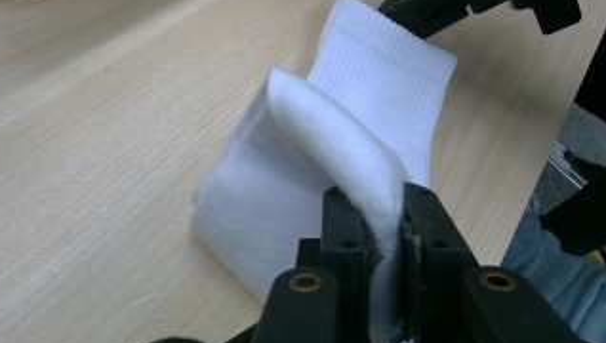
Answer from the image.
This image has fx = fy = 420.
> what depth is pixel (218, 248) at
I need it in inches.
It's roughly 5.8 inches from the lens.
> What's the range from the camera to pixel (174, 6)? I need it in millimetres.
197 millimetres.
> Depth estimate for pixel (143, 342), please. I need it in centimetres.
It's about 14.1 centimetres away.
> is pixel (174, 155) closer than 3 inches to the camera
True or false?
False.
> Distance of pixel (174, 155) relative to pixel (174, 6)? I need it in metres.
Around 0.074 metres.
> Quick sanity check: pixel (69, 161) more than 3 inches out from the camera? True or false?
True.
